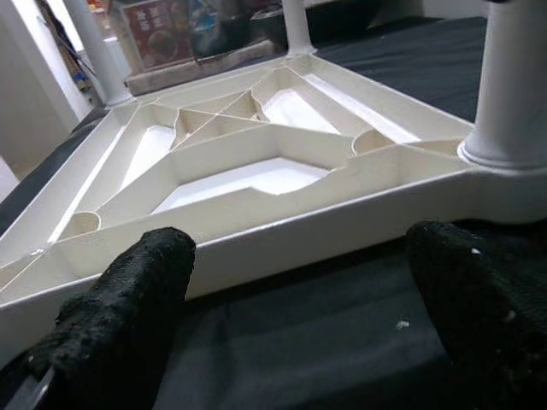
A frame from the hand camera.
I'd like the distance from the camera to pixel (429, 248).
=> approx. 0.090 meters
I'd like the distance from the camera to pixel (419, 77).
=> approx. 0.450 meters
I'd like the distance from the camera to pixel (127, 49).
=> approx. 1.105 meters
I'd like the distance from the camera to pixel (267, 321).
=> approx. 0.176 meters
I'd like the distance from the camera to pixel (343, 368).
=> approx. 0.147 meters
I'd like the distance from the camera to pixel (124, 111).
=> approx. 0.568 meters
